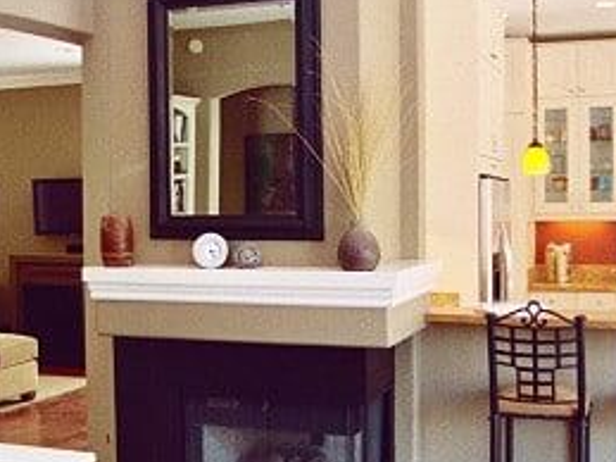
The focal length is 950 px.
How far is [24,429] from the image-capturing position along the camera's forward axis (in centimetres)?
667

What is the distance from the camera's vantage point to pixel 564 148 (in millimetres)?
7637

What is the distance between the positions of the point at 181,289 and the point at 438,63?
2360 mm

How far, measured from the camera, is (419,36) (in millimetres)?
4451

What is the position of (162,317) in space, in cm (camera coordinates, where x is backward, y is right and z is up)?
(-395, -60, -36)

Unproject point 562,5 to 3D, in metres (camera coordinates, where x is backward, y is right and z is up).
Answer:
(-6.76, 1.79, 1.58)

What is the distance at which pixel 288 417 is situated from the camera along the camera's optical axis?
3.98 meters

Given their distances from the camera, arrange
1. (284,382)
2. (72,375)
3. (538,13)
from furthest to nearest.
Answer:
(72,375) > (538,13) > (284,382)

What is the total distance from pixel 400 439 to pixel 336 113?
157cm

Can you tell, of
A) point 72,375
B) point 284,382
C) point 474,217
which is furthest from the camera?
point 72,375

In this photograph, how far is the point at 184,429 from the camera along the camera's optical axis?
161 inches

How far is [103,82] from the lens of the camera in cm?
438

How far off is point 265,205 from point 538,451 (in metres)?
1.67

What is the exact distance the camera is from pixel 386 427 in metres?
4.36

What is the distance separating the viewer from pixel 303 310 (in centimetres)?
373

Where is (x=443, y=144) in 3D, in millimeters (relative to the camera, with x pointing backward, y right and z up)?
(-5407, 764, 490)

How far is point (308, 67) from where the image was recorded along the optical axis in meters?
3.96

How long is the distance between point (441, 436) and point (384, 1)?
6.60 ft

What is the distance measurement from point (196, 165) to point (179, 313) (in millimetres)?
654

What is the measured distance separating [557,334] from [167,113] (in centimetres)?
191

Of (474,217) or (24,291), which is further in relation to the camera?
(24,291)

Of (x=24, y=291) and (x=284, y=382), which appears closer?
(x=284, y=382)
